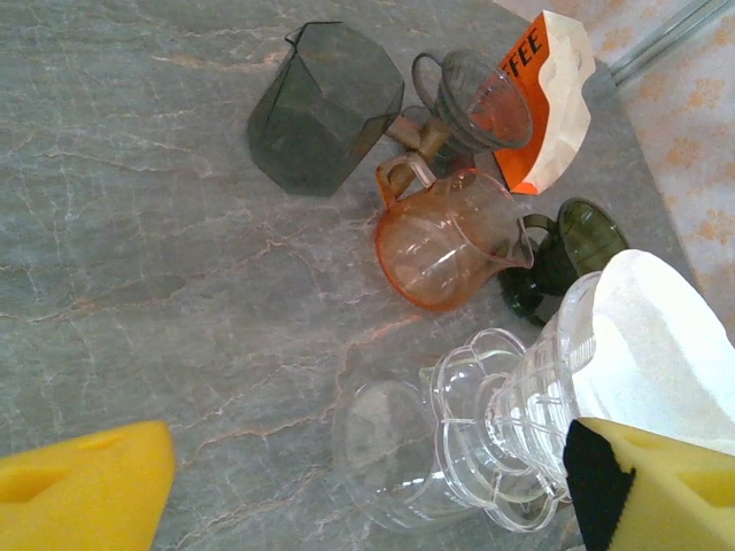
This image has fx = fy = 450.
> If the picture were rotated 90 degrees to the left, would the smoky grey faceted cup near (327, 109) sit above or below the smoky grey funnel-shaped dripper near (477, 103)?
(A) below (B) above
A
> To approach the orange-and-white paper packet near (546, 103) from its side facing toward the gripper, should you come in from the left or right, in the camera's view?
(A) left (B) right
A
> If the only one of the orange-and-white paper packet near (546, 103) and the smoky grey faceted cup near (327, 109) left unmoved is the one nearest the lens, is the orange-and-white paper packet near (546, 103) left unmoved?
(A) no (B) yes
A
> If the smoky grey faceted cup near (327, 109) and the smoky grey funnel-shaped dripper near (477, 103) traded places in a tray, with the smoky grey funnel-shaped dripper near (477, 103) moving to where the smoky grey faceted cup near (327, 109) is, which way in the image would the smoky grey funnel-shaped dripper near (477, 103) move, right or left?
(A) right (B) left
B
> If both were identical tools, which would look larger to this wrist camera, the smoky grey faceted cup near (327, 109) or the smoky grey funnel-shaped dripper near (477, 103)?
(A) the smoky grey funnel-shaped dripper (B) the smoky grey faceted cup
B
